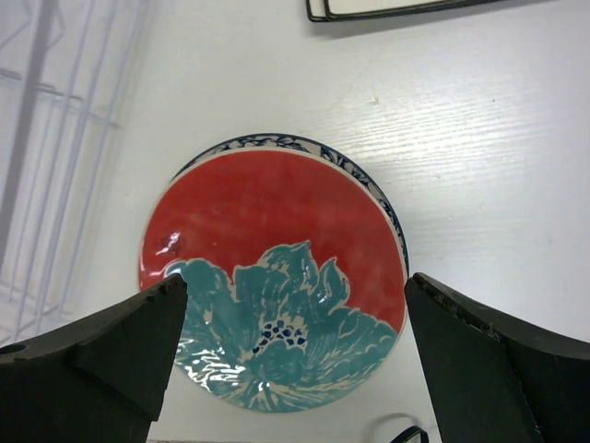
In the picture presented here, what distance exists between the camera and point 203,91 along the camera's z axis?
29.7 centimetres

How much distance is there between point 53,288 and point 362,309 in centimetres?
29.9

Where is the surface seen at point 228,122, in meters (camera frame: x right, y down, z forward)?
(-0.058, -0.083, 0.297)

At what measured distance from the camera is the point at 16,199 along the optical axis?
1.123ft

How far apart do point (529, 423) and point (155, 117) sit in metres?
0.318

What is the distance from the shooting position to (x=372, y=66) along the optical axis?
0.892ft

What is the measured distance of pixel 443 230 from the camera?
0.281 metres

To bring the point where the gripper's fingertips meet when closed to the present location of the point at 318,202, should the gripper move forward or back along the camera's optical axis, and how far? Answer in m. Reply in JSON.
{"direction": "forward", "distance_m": 0.115}

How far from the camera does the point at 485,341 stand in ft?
0.280

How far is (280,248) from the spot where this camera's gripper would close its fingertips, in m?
0.127

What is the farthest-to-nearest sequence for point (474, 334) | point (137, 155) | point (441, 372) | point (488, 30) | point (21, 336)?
point (21, 336), point (137, 155), point (488, 30), point (441, 372), point (474, 334)

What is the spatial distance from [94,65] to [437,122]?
0.288 m

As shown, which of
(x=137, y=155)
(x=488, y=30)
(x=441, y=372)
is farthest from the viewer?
(x=137, y=155)

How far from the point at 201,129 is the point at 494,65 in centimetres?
22.9

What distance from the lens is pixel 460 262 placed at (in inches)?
11.11

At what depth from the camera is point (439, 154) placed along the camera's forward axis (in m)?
0.273

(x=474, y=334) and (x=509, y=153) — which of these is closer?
(x=474, y=334)

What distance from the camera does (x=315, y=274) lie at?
272 mm

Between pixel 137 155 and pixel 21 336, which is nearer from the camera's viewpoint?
pixel 137 155

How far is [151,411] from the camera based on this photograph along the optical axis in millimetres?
112

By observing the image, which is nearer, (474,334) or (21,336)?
(474,334)

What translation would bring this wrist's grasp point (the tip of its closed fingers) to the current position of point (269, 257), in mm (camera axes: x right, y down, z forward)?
(-21, 3, 129)

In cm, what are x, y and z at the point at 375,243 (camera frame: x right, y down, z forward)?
(5.4, 1.4, 25.6)

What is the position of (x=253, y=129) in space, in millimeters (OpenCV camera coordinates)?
(-38, -76, 294)

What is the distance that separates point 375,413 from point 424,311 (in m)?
0.232

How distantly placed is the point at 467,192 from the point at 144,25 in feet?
0.959

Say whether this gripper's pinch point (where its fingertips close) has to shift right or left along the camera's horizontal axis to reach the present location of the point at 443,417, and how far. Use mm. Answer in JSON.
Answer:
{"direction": "right", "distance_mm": 47}
